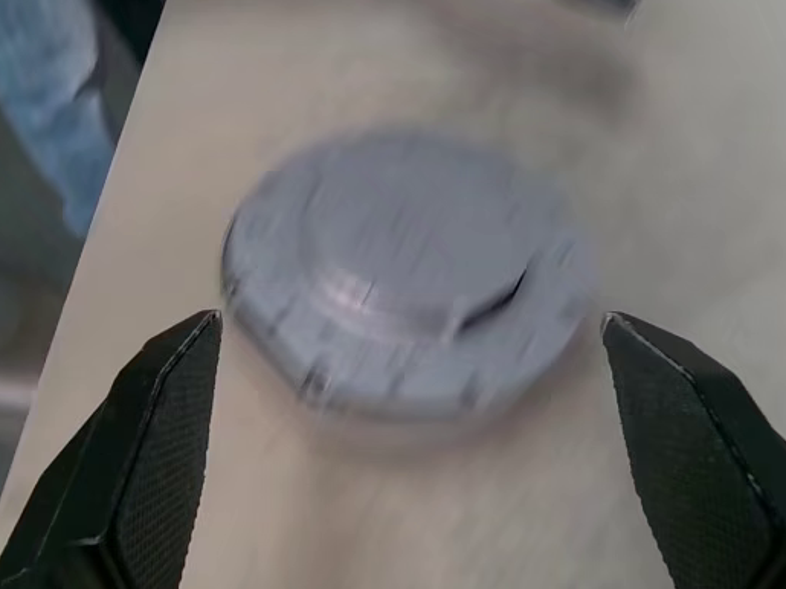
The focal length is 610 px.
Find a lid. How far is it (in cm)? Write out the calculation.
Location: (403, 267)
Opposite edges: (222, 276), (589, 276)
Apparent size = 589 − 222 = 367 px
Real size ≈ 8.8 cm
Depth = focal length × real size ÷ apparent size = 610 × 8.8 ÷ 367 = 14.6 cm
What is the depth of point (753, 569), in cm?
6.3
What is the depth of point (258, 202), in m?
0.161
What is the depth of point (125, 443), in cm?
6.8
